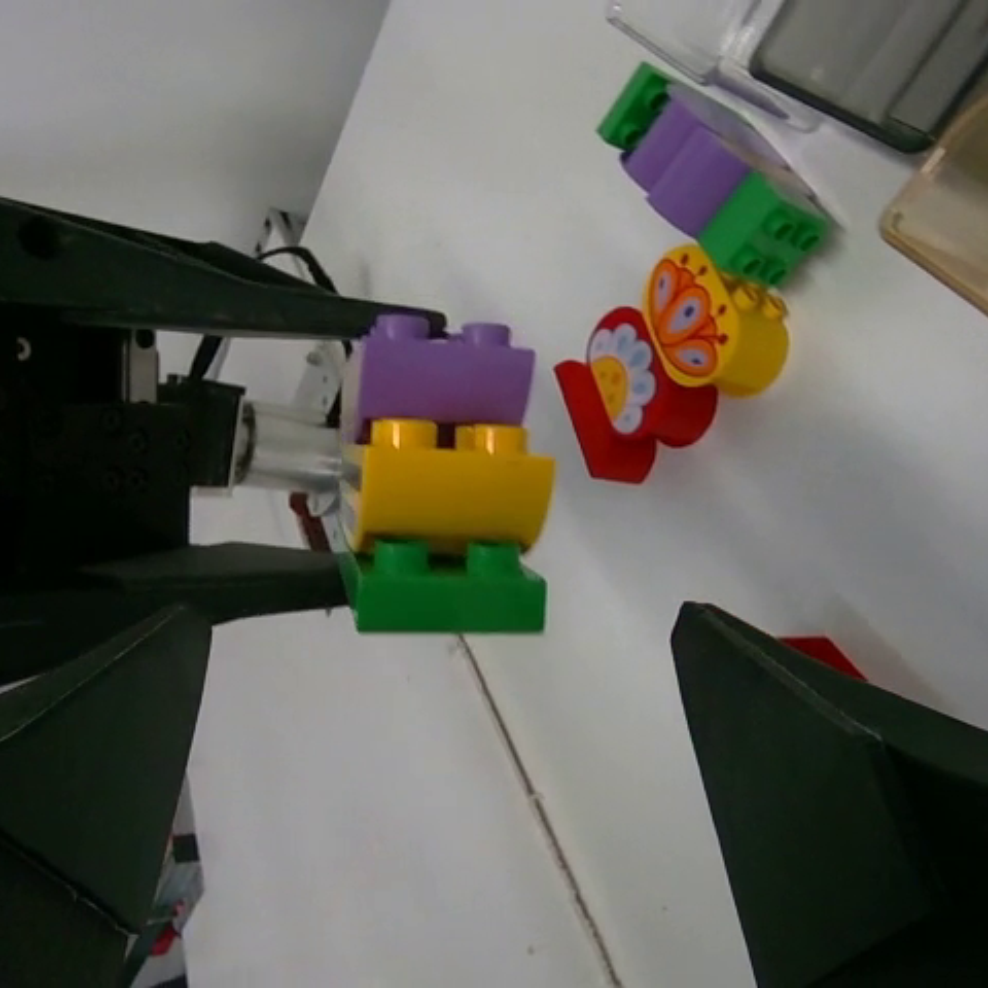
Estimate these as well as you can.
Nearer to the end effector: the purple brick at (x=466, y=379) or the green brick at (x=406, y=587)?
A: the purple brick
B: the green brick
Answer:
B
